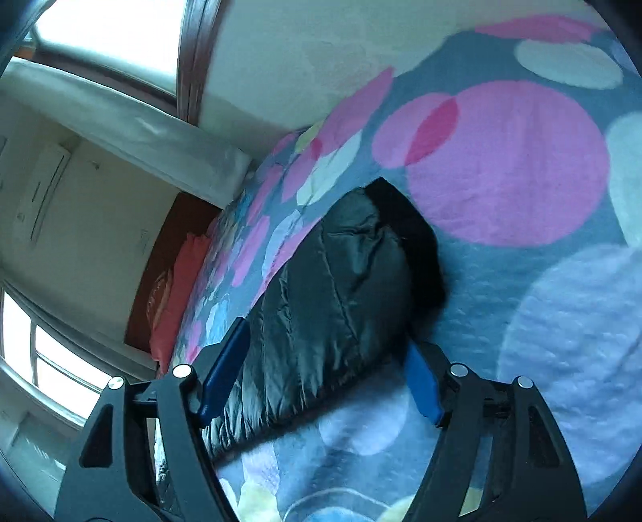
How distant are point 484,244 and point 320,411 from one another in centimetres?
12.2

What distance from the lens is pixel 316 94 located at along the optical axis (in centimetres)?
36.1

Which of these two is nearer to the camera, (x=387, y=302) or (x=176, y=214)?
(x=387, y=302)

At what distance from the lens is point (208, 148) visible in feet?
1.787

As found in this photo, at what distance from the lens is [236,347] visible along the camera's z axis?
9.4 centimetres

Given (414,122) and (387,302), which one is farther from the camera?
(414,122)

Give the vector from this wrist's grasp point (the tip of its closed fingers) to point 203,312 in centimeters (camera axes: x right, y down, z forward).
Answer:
(-26.4, 7.9, 36.7)

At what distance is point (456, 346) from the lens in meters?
0.082

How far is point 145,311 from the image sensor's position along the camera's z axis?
1445 mm

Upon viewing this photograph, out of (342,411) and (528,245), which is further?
(342,411)

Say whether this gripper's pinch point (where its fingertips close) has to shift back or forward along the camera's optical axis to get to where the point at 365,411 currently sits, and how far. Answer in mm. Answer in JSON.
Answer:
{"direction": "back", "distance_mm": 29}

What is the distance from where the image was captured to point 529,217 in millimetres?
71

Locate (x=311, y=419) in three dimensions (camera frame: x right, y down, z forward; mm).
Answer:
(-6, 94, 125)

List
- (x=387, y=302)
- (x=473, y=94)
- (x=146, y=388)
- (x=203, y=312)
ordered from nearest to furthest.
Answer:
(x=146, y=388), (x=387, y=302), (x=473, y=94), (x=203, y=312)

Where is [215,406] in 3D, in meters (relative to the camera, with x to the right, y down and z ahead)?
(-0.035, 0.048, 0.065)

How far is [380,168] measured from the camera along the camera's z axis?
7.23 inches

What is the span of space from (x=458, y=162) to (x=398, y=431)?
0.460 feet

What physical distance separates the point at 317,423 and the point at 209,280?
560 mm

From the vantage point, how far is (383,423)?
0.089m

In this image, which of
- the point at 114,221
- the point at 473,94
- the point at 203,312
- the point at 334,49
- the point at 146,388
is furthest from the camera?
the point at 114,221

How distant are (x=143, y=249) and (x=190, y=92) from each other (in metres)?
1.491

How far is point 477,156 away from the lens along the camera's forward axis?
106 mm

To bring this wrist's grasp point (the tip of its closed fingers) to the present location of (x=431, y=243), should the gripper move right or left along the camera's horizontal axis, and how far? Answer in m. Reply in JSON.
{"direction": "right", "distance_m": 0.046}

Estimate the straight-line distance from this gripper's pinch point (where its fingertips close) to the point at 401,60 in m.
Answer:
0.342

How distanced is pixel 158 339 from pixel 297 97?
1461 millimetres

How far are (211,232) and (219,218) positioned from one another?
3.58 inches

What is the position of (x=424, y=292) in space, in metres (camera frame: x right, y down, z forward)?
(0.044, 0.014, 0.098)
